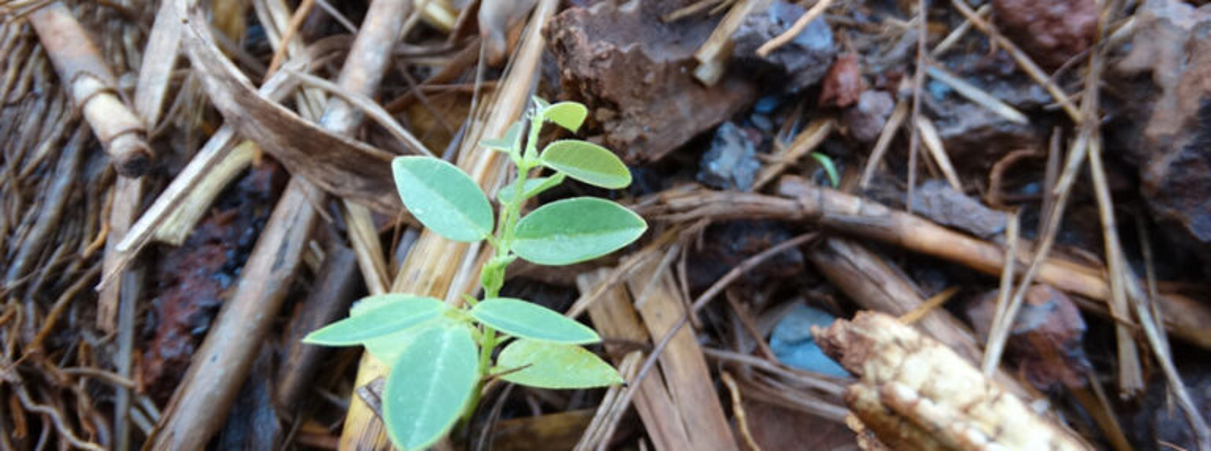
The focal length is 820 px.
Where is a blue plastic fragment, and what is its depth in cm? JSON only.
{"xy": [803, 342], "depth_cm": 17.1}
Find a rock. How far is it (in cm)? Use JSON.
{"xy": [1039, 336], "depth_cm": 15.8}
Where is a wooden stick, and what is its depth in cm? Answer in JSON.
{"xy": [896, 297], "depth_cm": 16.9}
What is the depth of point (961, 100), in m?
0.187
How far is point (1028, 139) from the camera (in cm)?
18.1
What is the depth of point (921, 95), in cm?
18.7
